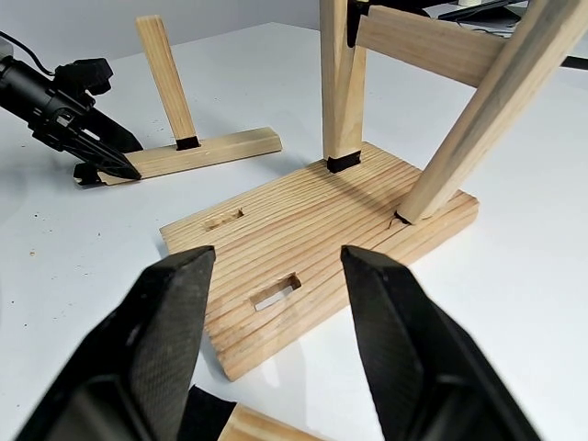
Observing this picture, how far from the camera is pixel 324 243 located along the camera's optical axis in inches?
8.13

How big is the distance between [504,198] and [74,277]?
382 mm

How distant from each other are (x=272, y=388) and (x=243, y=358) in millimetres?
25

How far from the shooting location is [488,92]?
5.66 inches

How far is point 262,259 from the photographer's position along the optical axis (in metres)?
0.202

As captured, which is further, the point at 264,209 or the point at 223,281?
the point at 264,209

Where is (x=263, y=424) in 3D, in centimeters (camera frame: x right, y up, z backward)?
(-1.2, -9.4, -13.9)

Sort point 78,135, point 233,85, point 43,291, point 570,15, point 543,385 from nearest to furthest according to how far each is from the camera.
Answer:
point 570,15, point 543,385, point 43,291, point 78,135, point 233,85

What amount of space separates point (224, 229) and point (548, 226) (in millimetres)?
267

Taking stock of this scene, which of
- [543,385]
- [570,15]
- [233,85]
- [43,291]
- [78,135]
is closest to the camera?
[570,15]

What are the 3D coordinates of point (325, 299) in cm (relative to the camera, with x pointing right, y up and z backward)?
(2.5, -4.1, -18.0)

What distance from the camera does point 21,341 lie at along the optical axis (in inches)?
7.74

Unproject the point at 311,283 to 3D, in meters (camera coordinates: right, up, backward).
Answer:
(0.016, -0.031, -0.184)

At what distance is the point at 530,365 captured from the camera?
0.159 metres

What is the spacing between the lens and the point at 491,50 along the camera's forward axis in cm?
14.2

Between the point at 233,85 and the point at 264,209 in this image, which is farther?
the point at 233,85

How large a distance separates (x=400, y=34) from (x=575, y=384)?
9.02 inches

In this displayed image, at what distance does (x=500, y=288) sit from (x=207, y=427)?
20.5cm

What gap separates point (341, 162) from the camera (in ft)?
0.874

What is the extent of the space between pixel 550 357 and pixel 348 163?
0.203 meters

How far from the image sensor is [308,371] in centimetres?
16.9

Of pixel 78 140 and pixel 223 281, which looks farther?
pixel 78 140

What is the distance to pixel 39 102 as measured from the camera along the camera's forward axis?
260 mm
